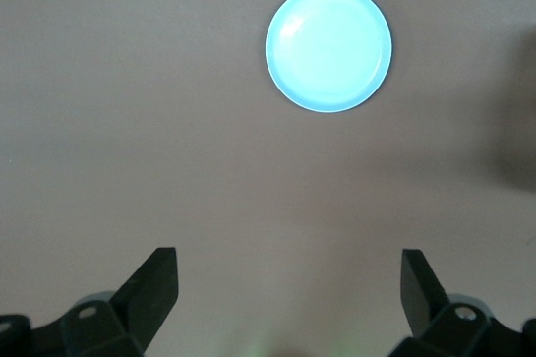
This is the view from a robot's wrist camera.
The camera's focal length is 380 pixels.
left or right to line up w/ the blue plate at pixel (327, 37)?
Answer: right
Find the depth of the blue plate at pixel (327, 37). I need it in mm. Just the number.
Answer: 568
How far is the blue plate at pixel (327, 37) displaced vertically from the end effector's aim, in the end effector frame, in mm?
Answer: up by 158
